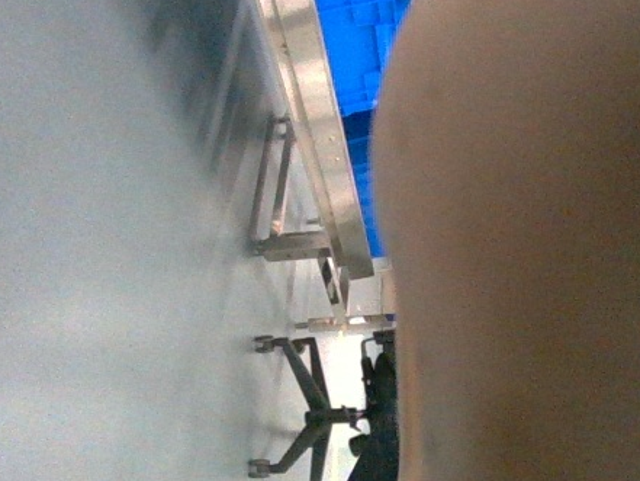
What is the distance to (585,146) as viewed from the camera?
0.04 metres

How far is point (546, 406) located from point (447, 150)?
0.082 feet

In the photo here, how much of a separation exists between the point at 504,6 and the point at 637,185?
19 mm

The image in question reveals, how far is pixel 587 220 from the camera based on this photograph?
0.04m

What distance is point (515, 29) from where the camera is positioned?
4.8cm

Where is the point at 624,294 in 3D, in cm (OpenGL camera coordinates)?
(2.5, -0.4, -4.5)

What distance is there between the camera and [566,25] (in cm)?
4.5

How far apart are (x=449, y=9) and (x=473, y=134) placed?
0.01 meters

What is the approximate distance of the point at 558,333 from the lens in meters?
0.05

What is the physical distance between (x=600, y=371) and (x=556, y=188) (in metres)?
0.02

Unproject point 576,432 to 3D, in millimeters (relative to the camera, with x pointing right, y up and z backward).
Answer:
(23, -17, -50)

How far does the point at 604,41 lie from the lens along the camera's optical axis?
44 millimetres

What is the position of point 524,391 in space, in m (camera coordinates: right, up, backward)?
(0.019, -0.014, -0.051)

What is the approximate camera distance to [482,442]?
0.06 metres

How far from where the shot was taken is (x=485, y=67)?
0.05 m

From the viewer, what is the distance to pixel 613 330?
0.152 ft
